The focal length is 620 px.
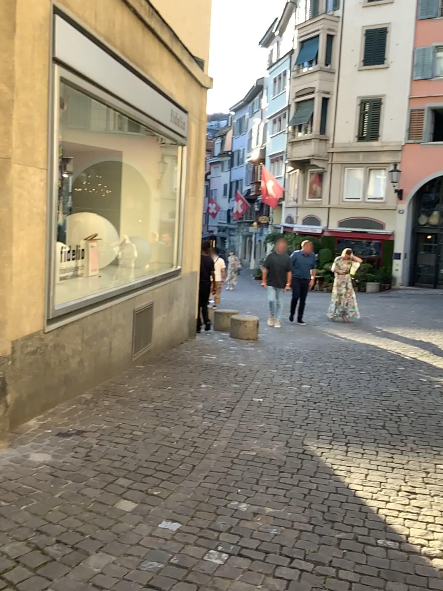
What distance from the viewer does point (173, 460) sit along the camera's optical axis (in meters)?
4.04

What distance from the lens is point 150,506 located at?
10.8 ft

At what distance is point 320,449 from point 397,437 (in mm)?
748

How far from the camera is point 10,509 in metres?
3.06

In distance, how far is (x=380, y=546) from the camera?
3.03m

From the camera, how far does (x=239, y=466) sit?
4.04 meters

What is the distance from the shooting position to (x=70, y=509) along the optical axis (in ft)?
10.3

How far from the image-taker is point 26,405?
442 cm

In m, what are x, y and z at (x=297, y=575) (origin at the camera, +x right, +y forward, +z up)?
(0.33, 2.70, -1.21)

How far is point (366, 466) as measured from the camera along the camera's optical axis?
13.7ft

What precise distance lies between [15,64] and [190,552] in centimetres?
291

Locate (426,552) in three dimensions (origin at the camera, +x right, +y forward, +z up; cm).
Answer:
(99, 300, -123)

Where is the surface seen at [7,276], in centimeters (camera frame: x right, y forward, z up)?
(-133, 382, 12)

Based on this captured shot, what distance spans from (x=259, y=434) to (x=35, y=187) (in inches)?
96.7

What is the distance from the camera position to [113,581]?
8.35ft
